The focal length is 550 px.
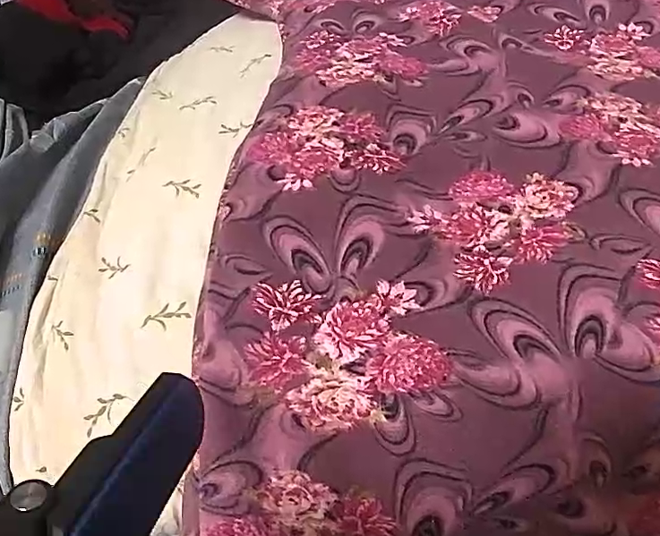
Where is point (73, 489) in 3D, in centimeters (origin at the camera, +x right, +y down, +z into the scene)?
(-4.3, 3.6, 7.7)

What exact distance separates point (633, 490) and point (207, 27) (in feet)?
1.419

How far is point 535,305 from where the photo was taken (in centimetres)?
15.9

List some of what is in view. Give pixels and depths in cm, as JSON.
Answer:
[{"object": "floral shirt", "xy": [597, 213], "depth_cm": 17.1}]

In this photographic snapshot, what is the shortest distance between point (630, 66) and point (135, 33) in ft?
1.211

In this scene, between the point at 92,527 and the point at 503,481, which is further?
the point at 503,481

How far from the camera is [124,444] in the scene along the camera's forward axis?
90 mm

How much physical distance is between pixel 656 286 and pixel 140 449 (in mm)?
147

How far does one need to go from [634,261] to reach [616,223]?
0.017 metres

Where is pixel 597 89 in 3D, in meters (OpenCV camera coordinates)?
(0.112, -0.076, 0.205)

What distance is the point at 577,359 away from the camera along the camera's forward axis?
0.144 meters

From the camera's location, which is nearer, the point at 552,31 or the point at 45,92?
the point at 552,31

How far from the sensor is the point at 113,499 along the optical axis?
0.079 m

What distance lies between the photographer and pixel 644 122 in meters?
0.186

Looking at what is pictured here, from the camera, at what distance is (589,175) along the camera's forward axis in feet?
0.593

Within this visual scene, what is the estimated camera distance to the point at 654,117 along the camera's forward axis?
7.31 inches

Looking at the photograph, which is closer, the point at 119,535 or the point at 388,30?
the point at 119,535

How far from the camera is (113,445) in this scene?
8.9cm
